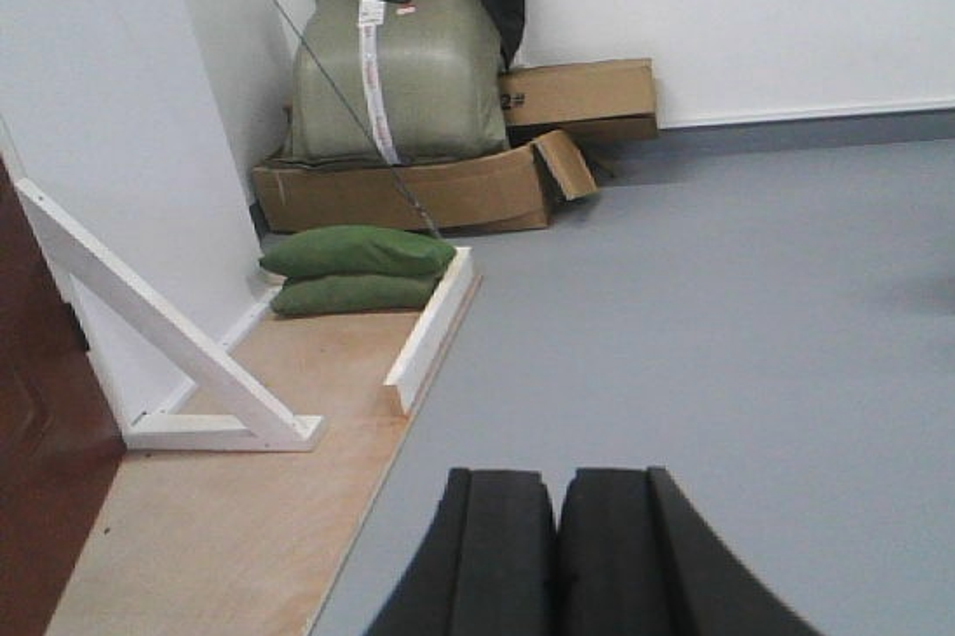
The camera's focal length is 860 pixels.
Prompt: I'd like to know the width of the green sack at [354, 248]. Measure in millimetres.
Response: Maybe 119 millimetres.

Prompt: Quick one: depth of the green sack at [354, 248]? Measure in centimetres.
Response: I'd estimate 211.6 centimetres.

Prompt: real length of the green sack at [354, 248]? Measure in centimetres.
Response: Roughly 47.3 centimetres at its longest.

